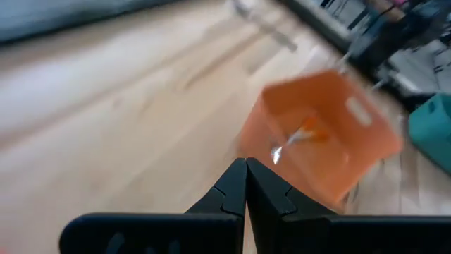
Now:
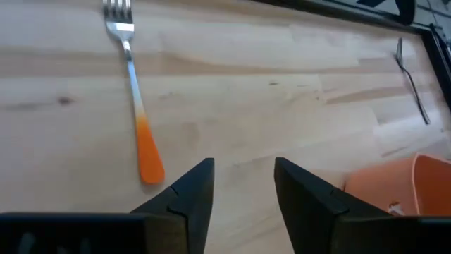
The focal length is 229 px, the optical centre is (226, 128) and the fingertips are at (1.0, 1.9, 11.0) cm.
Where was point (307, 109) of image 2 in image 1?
[168, 104]
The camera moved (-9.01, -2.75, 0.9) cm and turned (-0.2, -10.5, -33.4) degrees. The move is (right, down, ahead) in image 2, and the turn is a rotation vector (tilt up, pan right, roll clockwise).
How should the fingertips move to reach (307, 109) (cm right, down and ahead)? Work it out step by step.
Match in image 1: (168, 104)
Lens distortion: small
Corrected for the turn = (168, 104) rotated by (0.2, 10.5, 33.4) degrees = (231, 88)
Shift in x = 231 - 307 = -76 px
Pixels from centre = 231 - 226 = 5 px
Depth = (focal length · move right - pixels from centre · move ahead) / shift = (229 · (-9.01) - 5 · 0.9) / (-76) = (-2063.29 - 4.5) / (-76) = -2067.79 / (-76) = 27.2 cm
Right of the camera = (x - centre x) · depth / focal length = (307 - 226) · 27.2 / 229 = 9.6 cm
Down from the camera = (y - centre y) · depth / focal length = (109 - 128) · 27.2 / 229 = -2.3 cm
From the fingertips = (right, down, depth) - fingertips = (9.6, -2.3, 27.2) - (1.0, 1.9, 11.0) = (8.6, -4.2, 16.2) cm
Between the fingers? no
